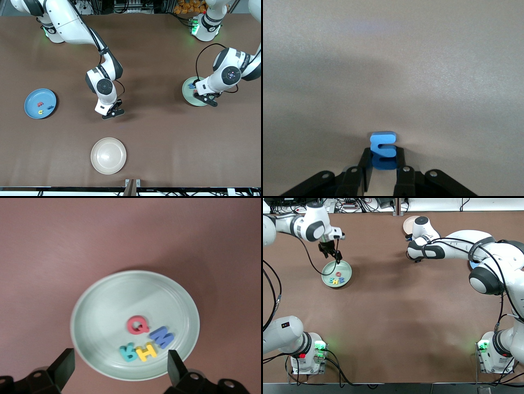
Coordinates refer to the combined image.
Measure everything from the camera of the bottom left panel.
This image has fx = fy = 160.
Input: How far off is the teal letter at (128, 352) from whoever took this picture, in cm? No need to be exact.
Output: 28 centimetres
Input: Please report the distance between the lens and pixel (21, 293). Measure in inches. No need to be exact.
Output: 10 inches
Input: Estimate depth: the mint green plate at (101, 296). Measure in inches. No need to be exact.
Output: 10 inches
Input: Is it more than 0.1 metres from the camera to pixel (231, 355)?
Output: Yep
